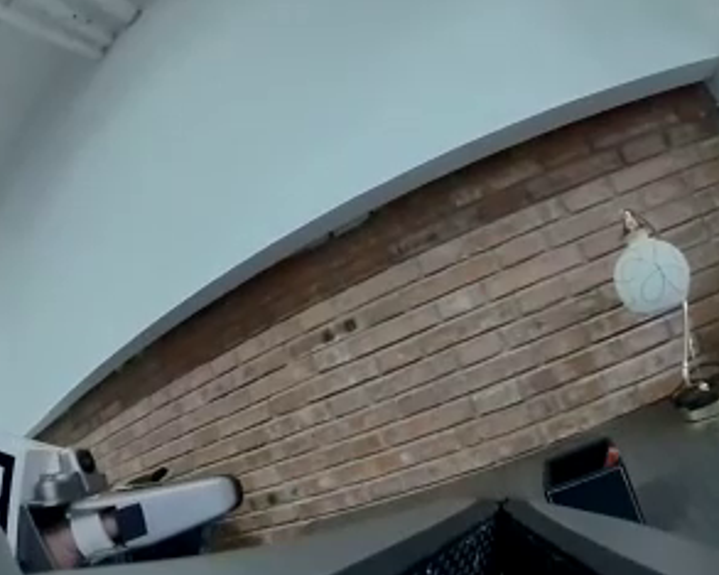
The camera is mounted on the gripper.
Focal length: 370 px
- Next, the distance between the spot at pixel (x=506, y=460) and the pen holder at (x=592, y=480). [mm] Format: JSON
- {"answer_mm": 513}
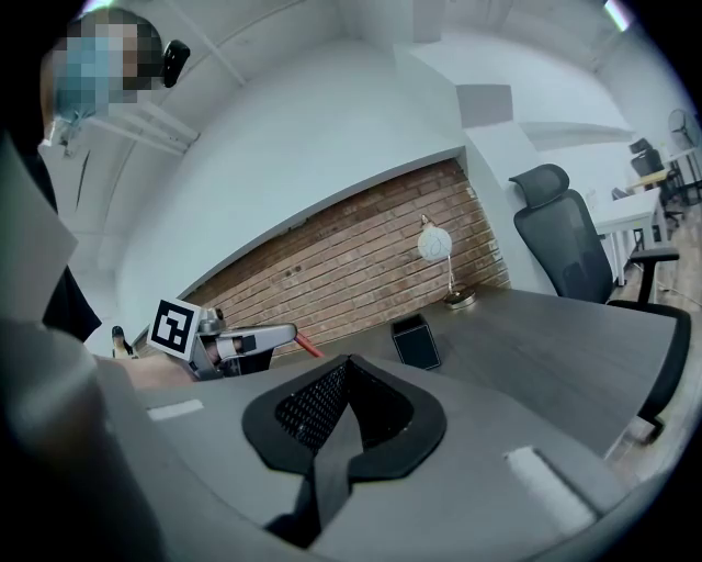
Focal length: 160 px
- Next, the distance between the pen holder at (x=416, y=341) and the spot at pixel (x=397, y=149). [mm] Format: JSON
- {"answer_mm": 807}
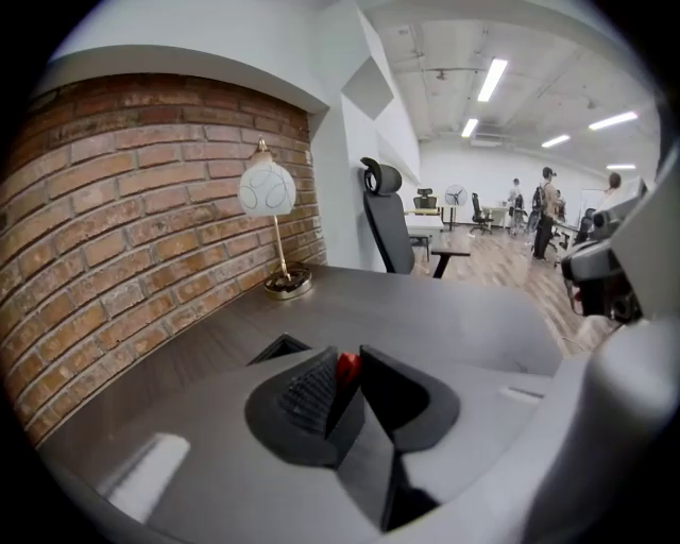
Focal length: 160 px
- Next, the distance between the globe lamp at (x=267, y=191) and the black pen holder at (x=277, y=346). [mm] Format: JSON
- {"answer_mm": 281}
